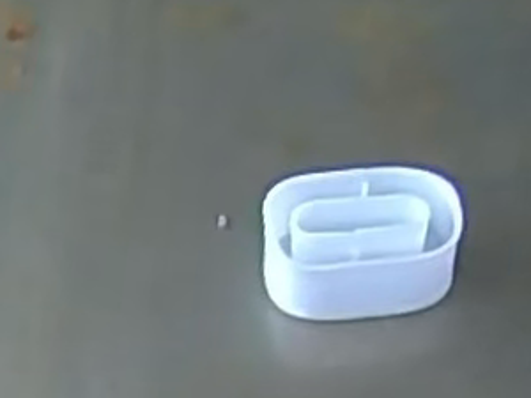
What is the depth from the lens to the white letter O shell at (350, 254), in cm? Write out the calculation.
Opposite edges: (262, 241), (461, 241)
True size across the line of sight: about 8.8 cm
Size in pixels = 461 - 262 = 199 px
Focal length: about 1320 px
Distance from the camera = focal length * true size / size in pixels = 1320 * 8.8 / 199 = 58.4 cm
